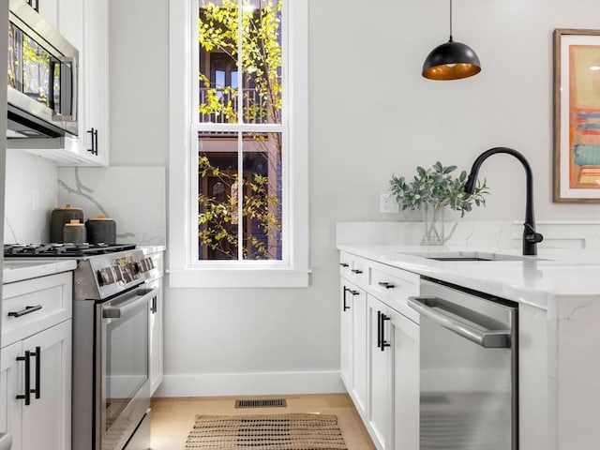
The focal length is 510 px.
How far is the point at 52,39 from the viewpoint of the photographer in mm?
1919

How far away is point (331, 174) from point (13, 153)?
1.68 m

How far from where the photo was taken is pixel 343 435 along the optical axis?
2477 mm

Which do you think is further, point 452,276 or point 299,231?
point 299,231

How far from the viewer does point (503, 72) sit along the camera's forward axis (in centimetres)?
314

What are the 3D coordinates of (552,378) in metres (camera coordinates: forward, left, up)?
(0.76, -0.38, -0.23)

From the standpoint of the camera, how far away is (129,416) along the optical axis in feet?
6.57

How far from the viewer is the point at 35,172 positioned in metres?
2.62

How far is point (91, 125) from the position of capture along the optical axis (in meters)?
2.65

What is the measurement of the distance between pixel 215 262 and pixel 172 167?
0.62m

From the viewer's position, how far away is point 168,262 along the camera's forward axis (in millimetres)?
2996

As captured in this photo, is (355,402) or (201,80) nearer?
(355,402)

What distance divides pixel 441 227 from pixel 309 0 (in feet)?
5.17

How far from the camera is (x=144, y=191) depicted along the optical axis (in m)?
2.98

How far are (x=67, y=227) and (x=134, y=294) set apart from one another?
677mm

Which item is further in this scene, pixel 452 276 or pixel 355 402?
pixel 355 402

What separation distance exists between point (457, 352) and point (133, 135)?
94.8 inches

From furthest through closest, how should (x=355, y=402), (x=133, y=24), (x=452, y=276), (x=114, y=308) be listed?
1. (x=133, y=24)
2. (x=355, y=402)
3. (x=114, y=308)
4. (x=452, y=276)

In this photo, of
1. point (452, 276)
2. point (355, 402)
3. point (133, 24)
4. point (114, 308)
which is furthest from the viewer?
point (133, 24)

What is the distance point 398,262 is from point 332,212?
4.64ft

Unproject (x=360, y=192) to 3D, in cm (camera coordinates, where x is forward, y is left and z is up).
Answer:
(309, -37, 20)

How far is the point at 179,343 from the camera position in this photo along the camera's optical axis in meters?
3.00

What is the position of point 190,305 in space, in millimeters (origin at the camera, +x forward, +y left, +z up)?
(3008, 645, -473)
